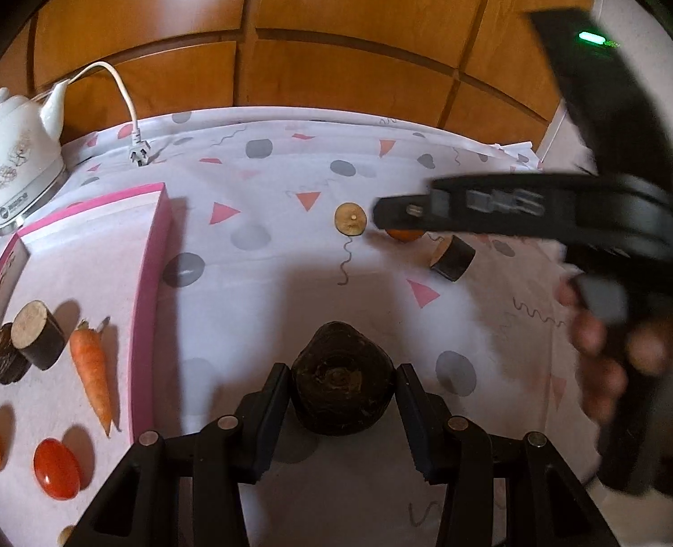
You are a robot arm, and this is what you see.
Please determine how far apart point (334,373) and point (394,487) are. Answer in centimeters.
6.6
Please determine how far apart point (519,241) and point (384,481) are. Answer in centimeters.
31.8
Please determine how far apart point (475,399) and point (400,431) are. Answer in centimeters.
5.5
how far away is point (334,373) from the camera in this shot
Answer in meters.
0.107
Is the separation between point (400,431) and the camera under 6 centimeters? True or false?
false
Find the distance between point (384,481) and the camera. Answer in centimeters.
10.0
